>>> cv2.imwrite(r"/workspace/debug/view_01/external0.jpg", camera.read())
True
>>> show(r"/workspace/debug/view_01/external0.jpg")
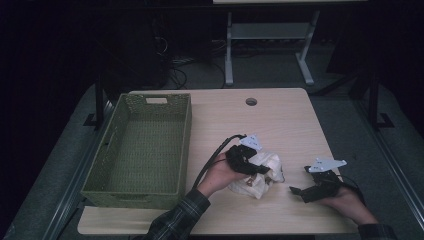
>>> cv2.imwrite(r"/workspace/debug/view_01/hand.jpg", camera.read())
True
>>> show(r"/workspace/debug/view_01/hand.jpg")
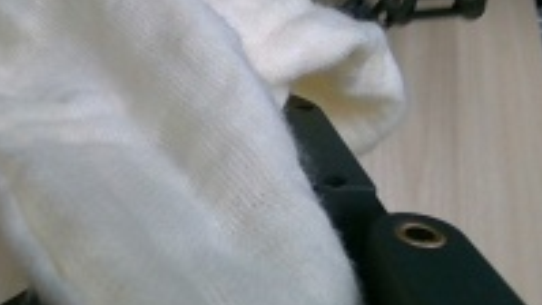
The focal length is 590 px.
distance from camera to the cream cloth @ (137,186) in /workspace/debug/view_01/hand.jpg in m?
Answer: 0.075
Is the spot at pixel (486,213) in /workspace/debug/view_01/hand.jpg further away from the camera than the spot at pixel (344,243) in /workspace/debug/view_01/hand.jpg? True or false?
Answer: True
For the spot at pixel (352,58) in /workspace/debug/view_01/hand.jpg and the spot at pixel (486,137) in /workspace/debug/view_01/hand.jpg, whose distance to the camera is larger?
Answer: spot at pixel (486,137) in /workspace/debug/view_01/hand.jpg
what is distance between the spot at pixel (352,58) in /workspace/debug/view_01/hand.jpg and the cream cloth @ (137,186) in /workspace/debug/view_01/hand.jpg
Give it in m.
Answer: 0.057
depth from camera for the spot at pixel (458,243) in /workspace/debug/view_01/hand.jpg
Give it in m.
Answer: 0.078
